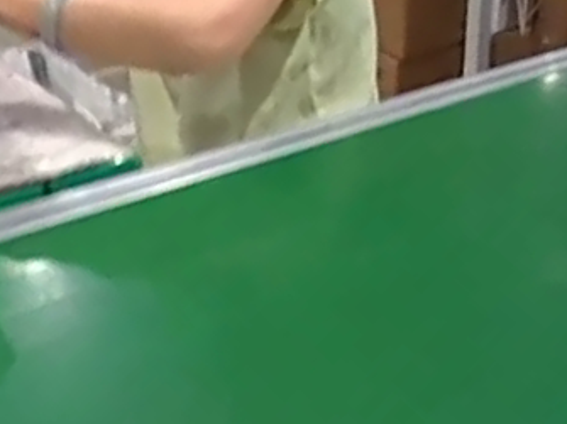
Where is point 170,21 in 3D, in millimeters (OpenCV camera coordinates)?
(-101, -172, 928)

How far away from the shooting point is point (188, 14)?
36.41 inches

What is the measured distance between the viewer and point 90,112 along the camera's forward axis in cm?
194.5

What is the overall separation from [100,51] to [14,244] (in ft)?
0.74

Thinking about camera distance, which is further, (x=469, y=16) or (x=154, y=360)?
(x=469, y=16)

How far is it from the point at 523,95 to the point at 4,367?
614 millimetres

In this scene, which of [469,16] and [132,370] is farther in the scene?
[469,16]

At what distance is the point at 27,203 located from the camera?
0.92 meters

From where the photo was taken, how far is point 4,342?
0.74m

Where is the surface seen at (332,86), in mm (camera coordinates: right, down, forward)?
(58, -147, 1202)

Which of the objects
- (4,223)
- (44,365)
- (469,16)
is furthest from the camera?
(469,16)

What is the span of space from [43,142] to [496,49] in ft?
5.21

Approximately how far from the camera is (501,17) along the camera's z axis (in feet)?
7.46

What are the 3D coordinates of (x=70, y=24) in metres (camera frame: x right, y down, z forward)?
(-0.192, -0.171, 0.953)

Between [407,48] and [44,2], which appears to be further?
[407,48]

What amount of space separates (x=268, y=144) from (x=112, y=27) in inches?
7.19

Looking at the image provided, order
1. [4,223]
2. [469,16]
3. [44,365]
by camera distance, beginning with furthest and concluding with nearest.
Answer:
[469,16], [4,223], [44,365]

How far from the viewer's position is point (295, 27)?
1.09 m

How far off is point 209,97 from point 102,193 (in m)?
0.26

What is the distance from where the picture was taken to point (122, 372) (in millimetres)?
736

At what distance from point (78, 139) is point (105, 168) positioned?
54mm

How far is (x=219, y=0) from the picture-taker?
940 mm

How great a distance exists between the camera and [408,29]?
244.8 cm
